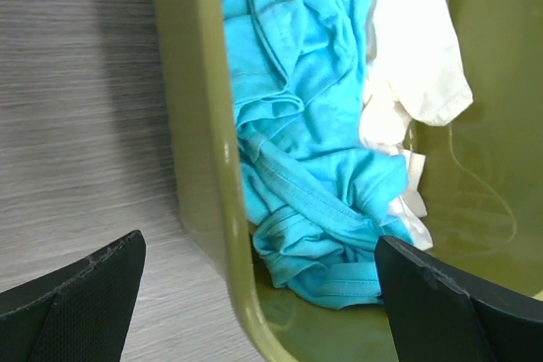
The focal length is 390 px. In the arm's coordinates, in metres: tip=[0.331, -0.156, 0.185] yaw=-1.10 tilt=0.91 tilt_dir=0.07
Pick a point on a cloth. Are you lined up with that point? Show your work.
Cloth: pixel (320, 191)
Going straight down, the gripper lands at: (180, 210)
Offset right in the image ≈ 0.086 m
Offset up in the image ≈ 0.012 m
Image right, in the arm's axes = (cos(yaw), sin(yaw)) = (cos(-1.10), sin(-1.10)) = (0.454, -0.891)
Image up, in the arm's axes = (-sin(yaw), cos(yaw)) = (0.891, 0.454)
Move = offset right × image right + offset up × image up = 0.086 × (0.454, -0.891) + 0.012 × (0.891, 0.454) = (0.050, -0.071) m
Goal = tip + move = (0.331, -0.156) + (0.050, -0.071) = (0.381, -0.227) m
Length of the move = √(0.050² + (-0.071)²) = 0.087 m
Lined up (within 0.02 m)? 0.087 ≥ 0.02, so no
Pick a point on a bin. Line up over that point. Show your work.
Bin: pixel (504, 181)
Going straight down, the gripper lands at: (180, 210)
Offset right in the image ≈ 0.249 m
Offset up in the image ≈ 0.019 m
Image right, in the arm's axes = (cos(yaw), sin(yaw)) = (cos(-1.10), sin(-1.10)) = (0.454, -0.891)
Image up, in the arm's axes = (-sin(yaw), cos(yaw)) = (0.891, 0.454)
Move = offset right × image right + offset up × image up = 0.249 × (0.454, -0.891) + 0.019 × (0.891, 0.454) = (0.130, -0.213) m
Goal = tip + move = (0.331, -0.156) + (0.130, -0.213) = (0.461, -0.369) m
Length of the move = √(0.130² + (-0.213)²) = 0.250 m
Already lined up (within 0.02 m)? 0.250 ≥ 0.02, so no
